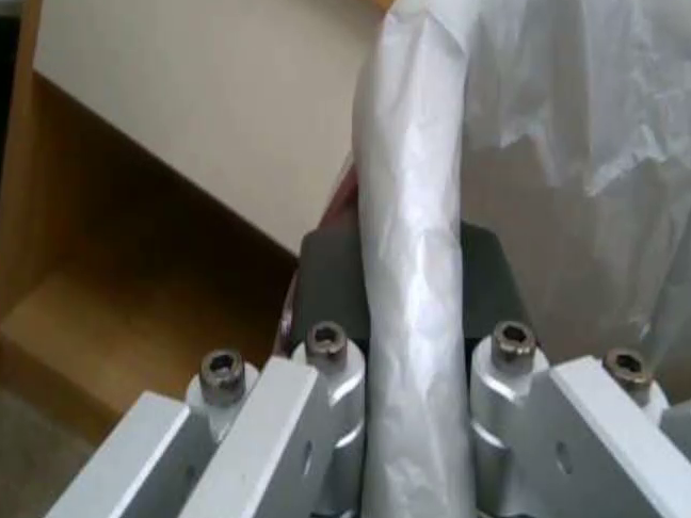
1. How far apart, point to point, are the surface at (x=242, y=155) and the surface at (x=81, y=73)?
4.8 inches
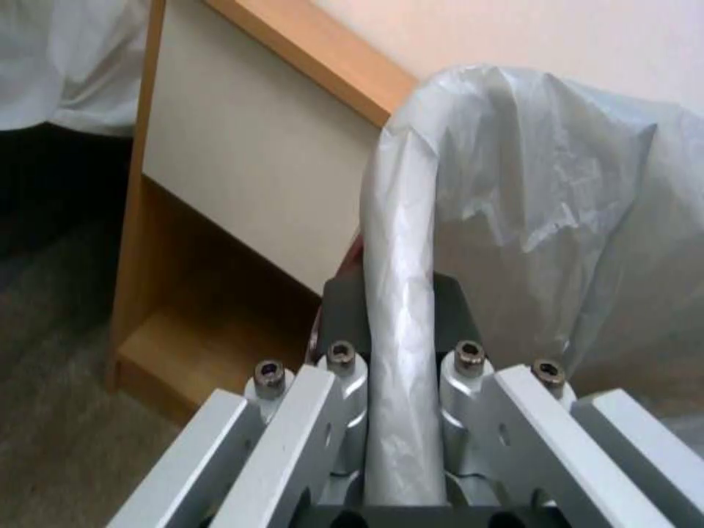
2. How far apart, point to point, are the surface at (x=139, y=237) and the surface at (x=142, y=181)?
2.6 inches
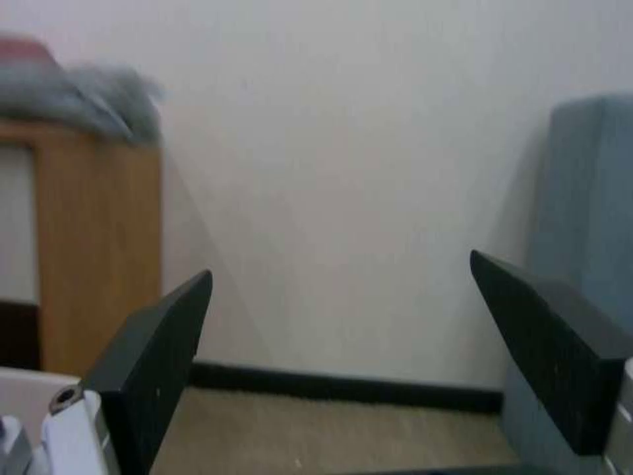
3. How far apart, point to point, are the surface at (x=469, y=139) and the surface at (x=242, y=420)?
27.1 inches
